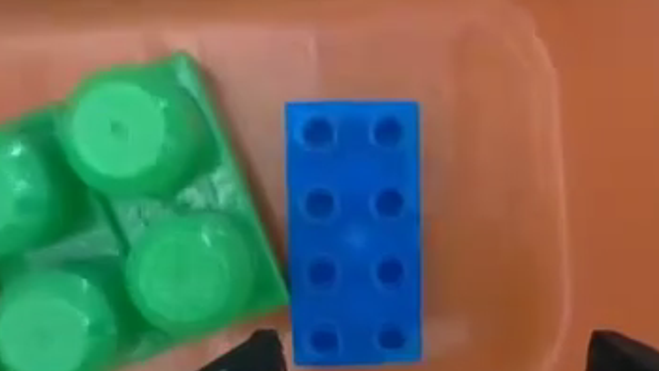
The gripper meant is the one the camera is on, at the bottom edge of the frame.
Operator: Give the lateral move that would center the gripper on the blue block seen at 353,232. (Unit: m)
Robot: 0.018 m to the left
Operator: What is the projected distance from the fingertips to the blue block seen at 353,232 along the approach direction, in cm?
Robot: around 2.6 cm
